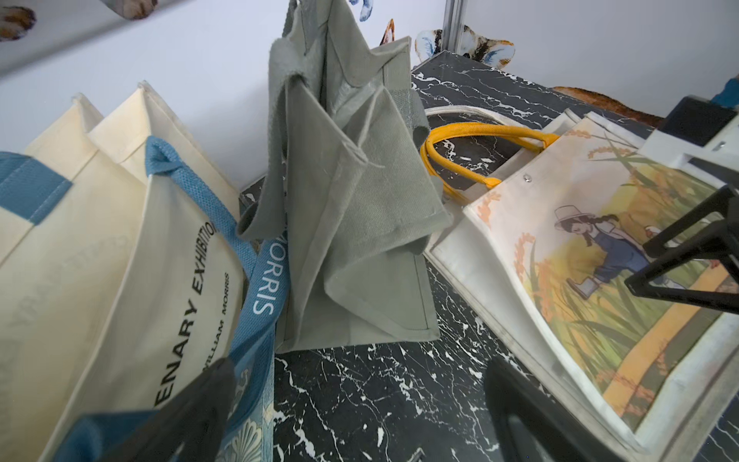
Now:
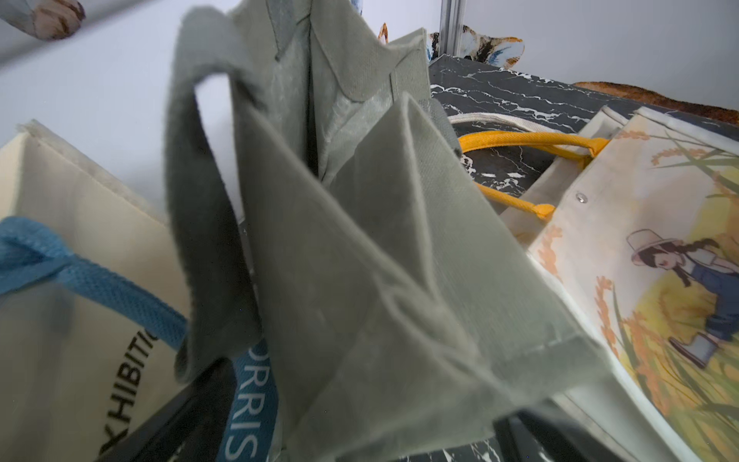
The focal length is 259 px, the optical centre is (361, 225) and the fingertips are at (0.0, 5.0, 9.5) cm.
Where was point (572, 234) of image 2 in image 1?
[510, 201]
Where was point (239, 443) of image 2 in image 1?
[262, 306]
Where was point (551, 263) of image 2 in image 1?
[486, 216]
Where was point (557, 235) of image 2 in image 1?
[495, 199]
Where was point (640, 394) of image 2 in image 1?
[531, 305]
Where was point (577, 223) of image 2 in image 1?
[517, 195]
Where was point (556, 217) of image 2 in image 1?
[499, 187]
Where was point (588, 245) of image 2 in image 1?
[522, 211]
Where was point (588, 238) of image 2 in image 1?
[524, 206]
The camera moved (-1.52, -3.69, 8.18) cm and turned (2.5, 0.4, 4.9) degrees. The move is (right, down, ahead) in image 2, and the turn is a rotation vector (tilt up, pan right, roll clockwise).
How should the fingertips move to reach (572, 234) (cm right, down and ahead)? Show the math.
In image 1: (510, 201)
Lens distortion: small
With the camera's turn undone = (510, 201) rotated by (-2.5, -0.4, -4.9) degrees = (505, 200)
Parallax in x = 505 - 572 = -67 px
Pixels from centre = 505 - 361 = 144 px
Depth = (focal length * move right - pixels from centre * move ahead) / parallax = (259 * (-1.52) - 144 * 8.18) / (-67) = (-393.68 - 1177.92) / (-67) = -1571.6 / (-67) = 23.5 cm
Right of the camera = (x - centre x) * depth / focal length = (572 - 361) * 23.5 / 259 = 19.1 cm
Down from the camera = (y - centre y) * depth / focal length = (234 - 225) * 23.5 / 259 = 0.8 cm
From the fingertips = (right, down, depth) - fingertips = (19.1, 0.8, 23.5) - (0.0, 5.0, 9.5) = (19.1, -4.2, 14.0) cm
Between the fingers? no
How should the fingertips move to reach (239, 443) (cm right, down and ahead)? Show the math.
In image 1: (262, 306)
Lens distortion: small
With the camera's turn undone = (262, 306) rotated by (-2.5, -0.4, -4.9) degrees = (266, 327)
Parallax in y = 327 - 443 = -116 px
Pixels from centre = 327 - 225 = 102 px
Depth = (focal length * move down - pixels from centre * move ahead) / parallax = (259 * (-3.69) - 102 * 8.18) / (-116) = (-955.71 - 834.36) / (-116) = -1790.07 / (-116) = 15.4 cm
Right of the camera ~ -7.2 cm
Down from the camera ~ 12.2 cm
From the fingertips = (right, down, depth) - fingertips = (-7.2, 12.2, 15.4) - (0.0, 5.0, 9.5) = (-7.2, 7.2, 5.9) cm
Between the fingers? no
